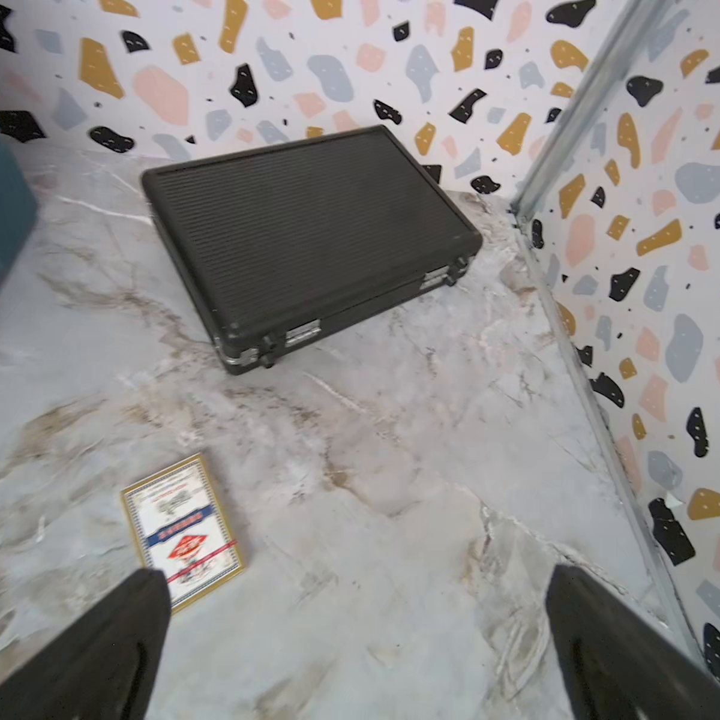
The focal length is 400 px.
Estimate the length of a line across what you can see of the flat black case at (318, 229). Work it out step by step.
True size ≈ 20.5 cm
Opposite edges: (280, 144), (359, 322)
Size in the image = √((359 - 280)² + (322 - 144)²) = 195 px
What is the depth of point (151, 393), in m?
0.347
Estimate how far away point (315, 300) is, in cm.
35.1
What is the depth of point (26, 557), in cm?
27.3
